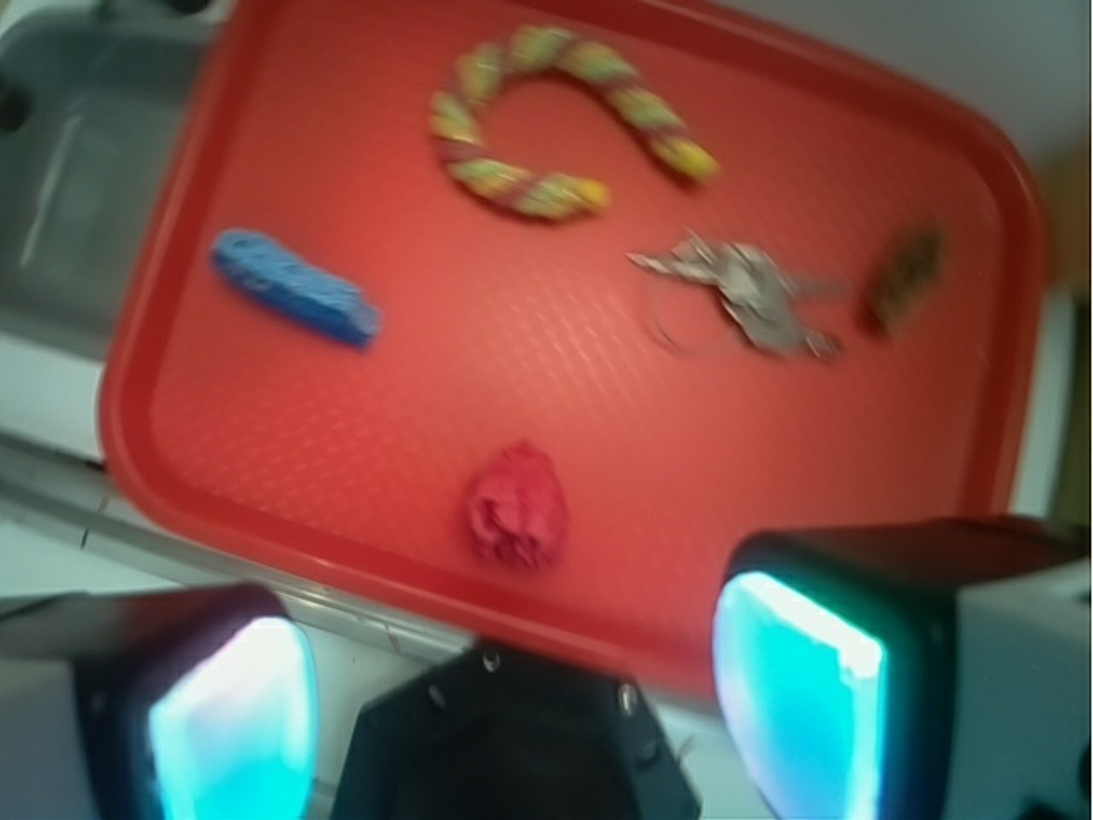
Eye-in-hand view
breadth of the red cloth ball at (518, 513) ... 3.5cm
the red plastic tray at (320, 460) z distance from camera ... 24.7cm
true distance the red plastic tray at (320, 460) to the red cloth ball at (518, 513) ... 9.8cm
